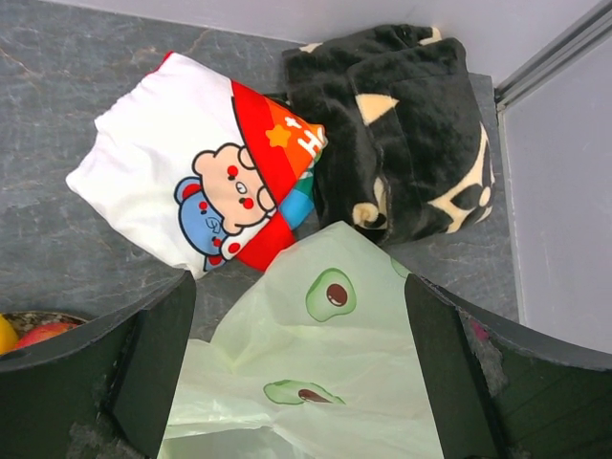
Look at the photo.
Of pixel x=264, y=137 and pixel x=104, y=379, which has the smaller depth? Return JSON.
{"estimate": "pixel x=104, y=379"}

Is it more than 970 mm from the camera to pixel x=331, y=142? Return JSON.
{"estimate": false}

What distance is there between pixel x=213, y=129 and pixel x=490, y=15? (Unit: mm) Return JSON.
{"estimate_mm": 366}

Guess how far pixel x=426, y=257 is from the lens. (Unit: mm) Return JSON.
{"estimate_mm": 476}

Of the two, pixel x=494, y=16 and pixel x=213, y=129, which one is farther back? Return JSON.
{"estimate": "pixel x=494, y=16"}

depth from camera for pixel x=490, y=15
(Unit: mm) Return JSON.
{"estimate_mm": 455}

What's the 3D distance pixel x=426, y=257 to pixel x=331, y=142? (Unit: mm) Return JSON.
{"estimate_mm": 192}

